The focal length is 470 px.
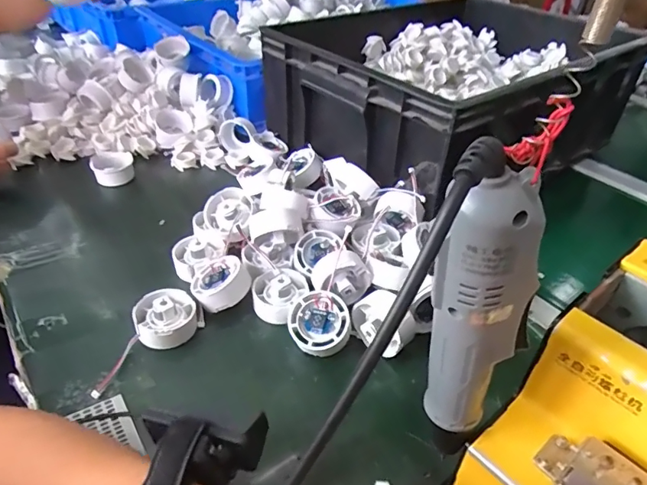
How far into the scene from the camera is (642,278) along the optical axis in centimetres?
29.9

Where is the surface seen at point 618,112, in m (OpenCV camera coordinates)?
(0.445, -0.197, 0.718)

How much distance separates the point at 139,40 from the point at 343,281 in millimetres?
870

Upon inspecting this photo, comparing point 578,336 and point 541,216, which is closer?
point 541,216

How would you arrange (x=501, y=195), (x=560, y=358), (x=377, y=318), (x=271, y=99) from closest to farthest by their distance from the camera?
1. (x=501, y=195)
2. (x=560, y=358)
3. (x=377, y=318)
4. (x=271, y=99)

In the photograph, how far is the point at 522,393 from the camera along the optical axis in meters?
0.301

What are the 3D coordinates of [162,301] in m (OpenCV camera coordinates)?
(-0.146, 0.054, 0.422)

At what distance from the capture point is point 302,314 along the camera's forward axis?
42.3cm

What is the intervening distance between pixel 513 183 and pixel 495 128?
37.2cm

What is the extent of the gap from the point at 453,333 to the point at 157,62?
0.726 meters

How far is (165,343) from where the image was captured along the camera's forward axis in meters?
0.420

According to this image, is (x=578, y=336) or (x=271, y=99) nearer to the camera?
(x=578, y=336)

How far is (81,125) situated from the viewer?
2.407 feet

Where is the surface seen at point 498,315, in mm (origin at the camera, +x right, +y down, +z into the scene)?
(77, 32, 208)

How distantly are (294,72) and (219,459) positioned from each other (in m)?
0.505

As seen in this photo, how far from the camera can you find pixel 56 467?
262 millimetres

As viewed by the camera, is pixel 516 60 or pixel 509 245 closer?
pixel 509 245

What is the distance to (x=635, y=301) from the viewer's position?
0.998ft

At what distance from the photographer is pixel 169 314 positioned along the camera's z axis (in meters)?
0.426

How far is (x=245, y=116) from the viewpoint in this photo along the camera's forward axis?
74.6cm

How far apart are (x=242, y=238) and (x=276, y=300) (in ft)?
0.293

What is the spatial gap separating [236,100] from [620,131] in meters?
0.838

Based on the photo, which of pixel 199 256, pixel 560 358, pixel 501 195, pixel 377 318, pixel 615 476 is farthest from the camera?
pixel 199 256
